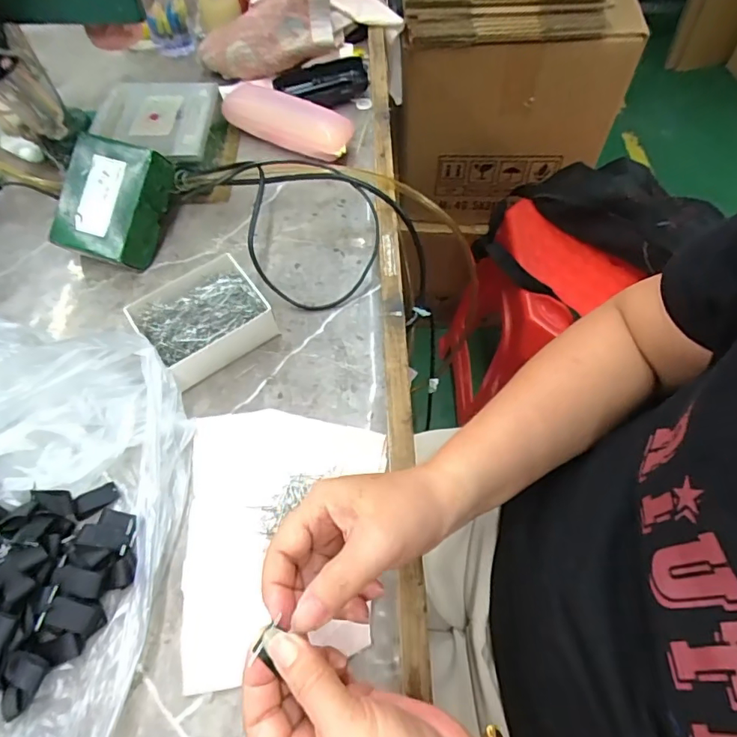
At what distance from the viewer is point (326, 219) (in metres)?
0.510

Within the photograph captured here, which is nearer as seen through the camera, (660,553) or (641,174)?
(660,553)

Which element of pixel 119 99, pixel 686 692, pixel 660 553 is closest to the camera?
pixel 686 692

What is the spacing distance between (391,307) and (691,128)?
1552 millimetres

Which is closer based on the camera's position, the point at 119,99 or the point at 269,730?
the point at 269,730

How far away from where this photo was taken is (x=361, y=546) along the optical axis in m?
0.252

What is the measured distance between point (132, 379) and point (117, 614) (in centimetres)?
16.8

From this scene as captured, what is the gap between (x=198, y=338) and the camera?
395mm

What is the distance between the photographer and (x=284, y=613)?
0.825ft

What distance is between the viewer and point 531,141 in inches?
29.96

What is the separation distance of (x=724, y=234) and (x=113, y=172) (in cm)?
47.2

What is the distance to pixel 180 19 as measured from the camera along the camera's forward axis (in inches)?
24.99

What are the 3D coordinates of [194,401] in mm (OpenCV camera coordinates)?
(-146, 28, 412)

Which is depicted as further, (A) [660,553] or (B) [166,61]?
(B) [166,61]

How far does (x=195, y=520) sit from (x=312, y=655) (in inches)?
6.46

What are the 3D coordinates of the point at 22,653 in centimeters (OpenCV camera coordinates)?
(-21.4, 17.6, 30.5)

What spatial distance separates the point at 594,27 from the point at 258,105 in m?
0.435

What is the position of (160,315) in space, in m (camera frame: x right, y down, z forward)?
(-0.168, -0.043, 0.398)

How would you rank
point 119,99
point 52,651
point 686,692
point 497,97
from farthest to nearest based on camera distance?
point 497,97 > point 119,99 > point 52,651 > point 686,692

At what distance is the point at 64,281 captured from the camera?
47.8cm

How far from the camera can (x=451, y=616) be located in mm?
427

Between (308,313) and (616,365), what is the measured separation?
25.7 cm

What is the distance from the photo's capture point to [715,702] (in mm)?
197
